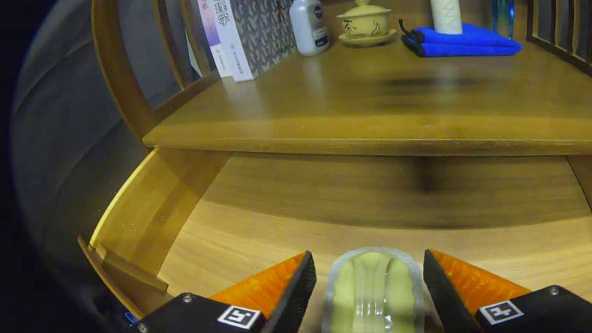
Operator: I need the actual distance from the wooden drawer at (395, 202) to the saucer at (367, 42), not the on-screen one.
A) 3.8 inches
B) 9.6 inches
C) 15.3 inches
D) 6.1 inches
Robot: B) 9.6 inches
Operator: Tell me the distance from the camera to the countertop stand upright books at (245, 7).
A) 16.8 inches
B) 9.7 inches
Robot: B) 9.7 inches
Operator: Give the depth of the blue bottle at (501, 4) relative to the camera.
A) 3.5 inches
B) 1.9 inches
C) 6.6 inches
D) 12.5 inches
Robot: C) 6.6 inches
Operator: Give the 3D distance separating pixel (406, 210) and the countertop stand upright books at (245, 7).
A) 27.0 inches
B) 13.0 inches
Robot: B) 13.0 inches
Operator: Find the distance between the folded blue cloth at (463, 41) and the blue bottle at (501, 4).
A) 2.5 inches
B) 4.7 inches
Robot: B) 4.7 inches
